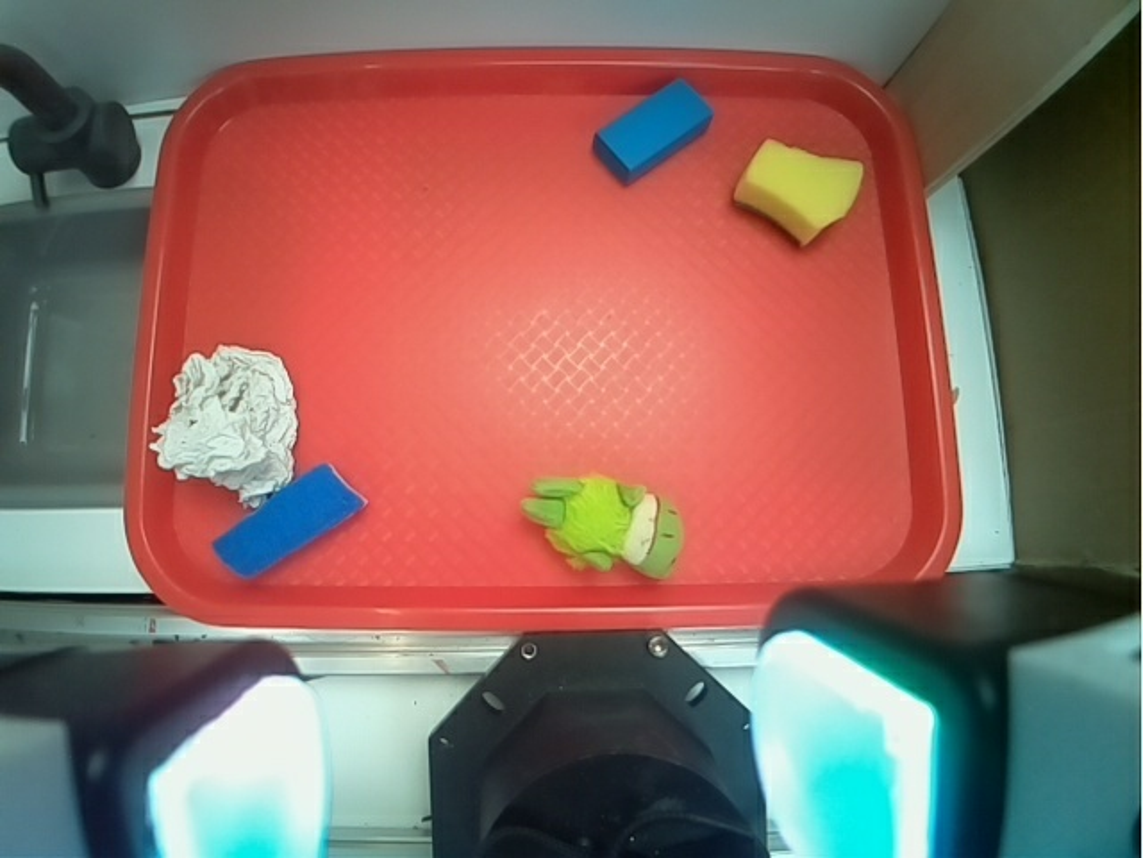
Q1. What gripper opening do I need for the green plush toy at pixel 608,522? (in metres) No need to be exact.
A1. It measures about 0.05 metres.

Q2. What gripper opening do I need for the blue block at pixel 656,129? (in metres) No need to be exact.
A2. It measures about 0.03 metres.

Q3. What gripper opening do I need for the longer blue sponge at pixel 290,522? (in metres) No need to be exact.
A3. It measures about 0.03 metres.

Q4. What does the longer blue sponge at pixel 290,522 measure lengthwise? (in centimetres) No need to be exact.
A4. It's about 7 centimetres long.

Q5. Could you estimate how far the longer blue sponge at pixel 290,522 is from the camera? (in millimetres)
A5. Around 285 millimetres.

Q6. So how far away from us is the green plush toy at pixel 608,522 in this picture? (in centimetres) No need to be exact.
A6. It's 28 centimetres away.

